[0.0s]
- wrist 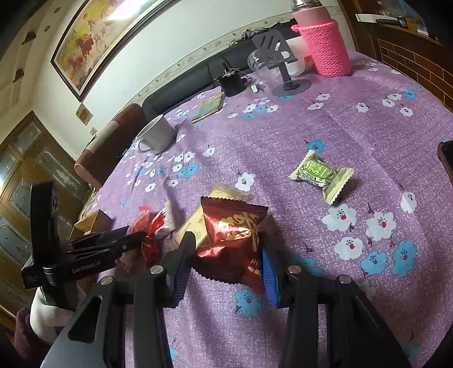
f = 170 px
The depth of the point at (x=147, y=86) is 57.6 inches.
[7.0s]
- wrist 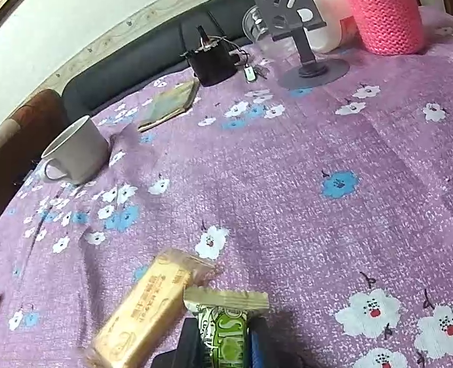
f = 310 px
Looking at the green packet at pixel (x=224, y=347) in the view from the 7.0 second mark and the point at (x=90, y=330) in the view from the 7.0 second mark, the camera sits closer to the green packet at pixel (x=224, y=347) in the view from the 7.0 second mark.
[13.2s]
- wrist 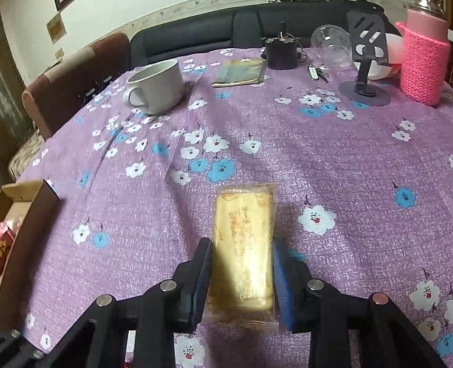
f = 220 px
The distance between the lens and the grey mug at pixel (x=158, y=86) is 10.7 inches.
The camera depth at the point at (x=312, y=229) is 5.5 inches.
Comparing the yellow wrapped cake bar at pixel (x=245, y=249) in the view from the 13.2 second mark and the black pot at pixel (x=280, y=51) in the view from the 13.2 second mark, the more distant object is the black pot.
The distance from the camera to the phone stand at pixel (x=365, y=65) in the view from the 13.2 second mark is 9.1 inches.
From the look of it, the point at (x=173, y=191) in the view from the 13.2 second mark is 7.4 inches from the camera.
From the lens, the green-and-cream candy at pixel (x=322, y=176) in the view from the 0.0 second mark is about 4.7 inches away.
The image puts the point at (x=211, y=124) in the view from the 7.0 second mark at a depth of 12.7 inches.
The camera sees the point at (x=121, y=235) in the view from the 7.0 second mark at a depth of 9.2 inches.
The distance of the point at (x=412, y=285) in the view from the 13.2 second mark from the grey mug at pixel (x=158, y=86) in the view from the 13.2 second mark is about 13.7 inches.
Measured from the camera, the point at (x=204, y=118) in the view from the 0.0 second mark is 14.8 inches away.
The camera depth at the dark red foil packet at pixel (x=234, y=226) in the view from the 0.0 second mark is 4.2 inches.
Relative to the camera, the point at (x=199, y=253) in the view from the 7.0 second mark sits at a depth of 7.2 inches.
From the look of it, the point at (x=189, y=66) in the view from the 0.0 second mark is 51.0 inches from the camera.
